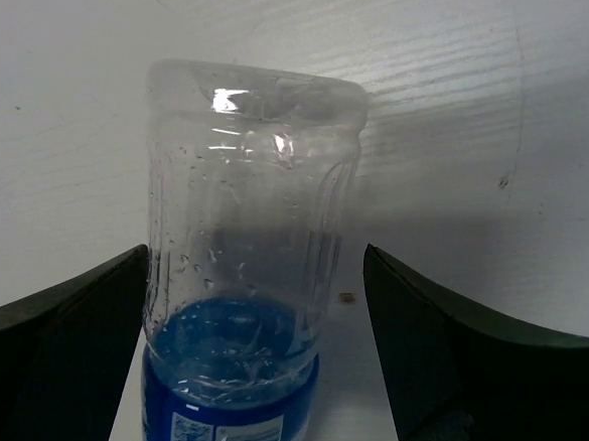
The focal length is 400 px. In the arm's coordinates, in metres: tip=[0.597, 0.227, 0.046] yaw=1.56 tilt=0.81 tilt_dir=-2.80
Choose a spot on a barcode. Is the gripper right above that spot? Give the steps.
Barcode: at (190, 433)
Where the gripper would land: (271, 248)
Gap right in the image ≈ -0.006 m
Gap up in the image ≈ -0.048 m
Image right, in the arm's axes = (cos(yaw), sin(yaw)) = (cos(1.56), sin(1.56)) = (0.011, 1.000)
Image up, in the arm's axes = (-sin(yaw), cos(yaw)) = (-1.000, 0.011)
Move = gap right × image right + gap up × image up = -0.006 × (0.011, 1.000) + (-0.048) × (-1.000, 0.011) = (0.048, -0.007) m
Goal = tip + move = (0.597, 0.227) + (0.048, -0.007) = (0.645, 0.220) m
Length of the move = √(0.048² + (-0.007)²) = 0.049 m
Lined up (within 0.02 m)? 0.049 ≥ 0.02, so no
